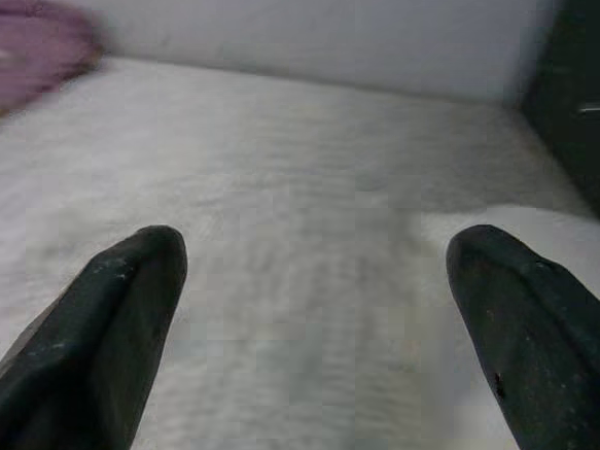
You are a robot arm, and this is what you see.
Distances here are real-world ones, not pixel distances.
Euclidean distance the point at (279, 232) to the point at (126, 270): 24 in
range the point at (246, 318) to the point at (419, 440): 9 in
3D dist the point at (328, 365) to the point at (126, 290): 18 in
